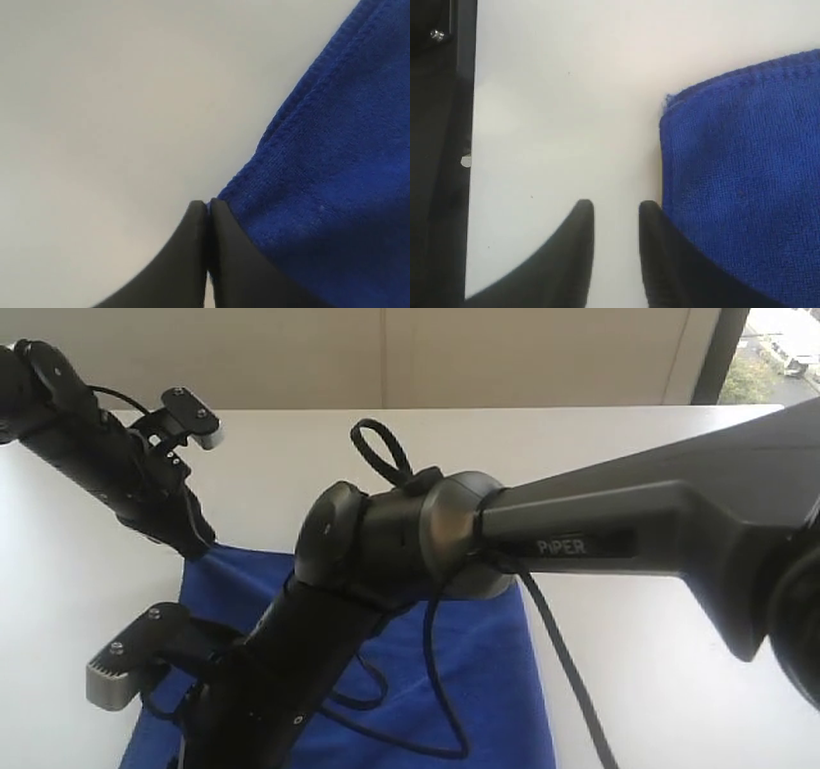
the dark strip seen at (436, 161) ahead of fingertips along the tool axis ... 0.131 m.
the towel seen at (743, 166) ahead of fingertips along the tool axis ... 0.031 m.
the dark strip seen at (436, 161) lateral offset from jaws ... 0.141 m to the left.
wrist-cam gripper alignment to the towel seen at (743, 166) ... 0.058 m to the right, 0.011 m up.
